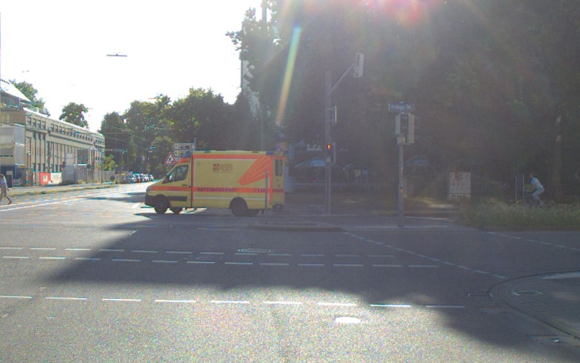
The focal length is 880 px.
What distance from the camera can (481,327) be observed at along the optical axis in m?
9.80

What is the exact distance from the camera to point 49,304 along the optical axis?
10497 mm

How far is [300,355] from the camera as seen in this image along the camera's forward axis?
8013 millimetres

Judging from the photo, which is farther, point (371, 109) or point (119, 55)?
point (119, 55)

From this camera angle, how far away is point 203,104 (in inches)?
2953

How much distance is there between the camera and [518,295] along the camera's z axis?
485 inches

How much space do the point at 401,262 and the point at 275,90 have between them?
32703mm

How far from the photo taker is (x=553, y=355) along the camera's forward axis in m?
8.33

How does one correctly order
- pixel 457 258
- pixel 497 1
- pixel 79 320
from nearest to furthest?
pixel 79 320 < pixel 457 258 < pixel 497 1

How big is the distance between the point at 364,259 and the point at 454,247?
3.34 meters

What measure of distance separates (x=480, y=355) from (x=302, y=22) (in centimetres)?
4860

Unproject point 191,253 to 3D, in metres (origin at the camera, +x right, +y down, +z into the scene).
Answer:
(-2.01, 1.40, 17.90)

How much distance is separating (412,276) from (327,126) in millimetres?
26355

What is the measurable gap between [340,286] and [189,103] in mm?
66271

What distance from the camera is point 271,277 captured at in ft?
46.6

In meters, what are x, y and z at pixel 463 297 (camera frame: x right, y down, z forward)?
(2.40, 1.53, 12.21)

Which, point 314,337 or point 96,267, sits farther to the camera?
point 96,267

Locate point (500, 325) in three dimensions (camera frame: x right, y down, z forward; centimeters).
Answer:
(237, 154, 999)

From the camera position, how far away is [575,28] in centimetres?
4371

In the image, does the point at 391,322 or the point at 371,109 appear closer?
the point at 391,322

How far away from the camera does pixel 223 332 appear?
29.8 feet

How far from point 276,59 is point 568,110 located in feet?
51.7

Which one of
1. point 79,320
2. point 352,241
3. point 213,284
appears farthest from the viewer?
point 352,241
